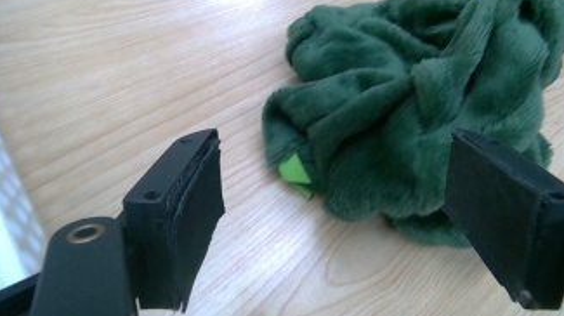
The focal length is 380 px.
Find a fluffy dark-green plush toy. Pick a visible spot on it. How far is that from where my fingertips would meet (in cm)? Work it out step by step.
Where the fingertips would meet: pixel (327, 158), depth: about 11.4 cm
Fluffy dark-green plush toy: pixel (429, 61), depth: about 14.8 cm
Ahead = object depth - fingertip depth = 14.8 - 11.4 = 3.4 cm
Right of the fingertips: about 4.3 cm
Down from the fingertips: about -3.6 cm
Straight-line distance = sqrt(ahead^2 + right^2 + down^2) = sqrt(3.4^2 + 4.3^2 + (-3.6)^2) = 6.6 cm
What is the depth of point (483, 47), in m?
0.144
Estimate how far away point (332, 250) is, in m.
0.182
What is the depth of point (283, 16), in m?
0.272
